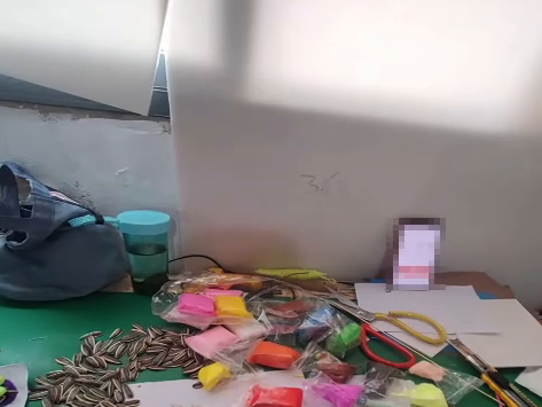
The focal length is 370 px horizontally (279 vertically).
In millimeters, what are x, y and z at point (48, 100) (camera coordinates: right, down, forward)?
(-275, -159, 533)

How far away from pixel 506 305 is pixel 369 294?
0.758 feet

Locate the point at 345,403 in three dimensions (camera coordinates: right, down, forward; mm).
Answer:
(82, 292, 342)

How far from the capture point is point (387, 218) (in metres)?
0.629

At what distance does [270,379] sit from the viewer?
392 millimetres

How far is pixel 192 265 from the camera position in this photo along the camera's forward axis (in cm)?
65.3

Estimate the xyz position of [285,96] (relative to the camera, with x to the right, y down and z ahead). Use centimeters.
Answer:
(2.0, -17.4, 54.1)

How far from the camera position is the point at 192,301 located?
1.611ft

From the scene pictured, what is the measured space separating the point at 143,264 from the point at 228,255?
0.521ft

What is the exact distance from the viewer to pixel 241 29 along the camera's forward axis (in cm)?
50.2

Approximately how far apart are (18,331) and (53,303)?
0.288 ft

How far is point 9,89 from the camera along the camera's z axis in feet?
1.713

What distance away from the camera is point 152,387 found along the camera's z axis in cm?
38.1

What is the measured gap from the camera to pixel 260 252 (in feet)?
2.178

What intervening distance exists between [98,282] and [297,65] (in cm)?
48.8

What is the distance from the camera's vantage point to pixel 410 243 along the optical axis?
613mm
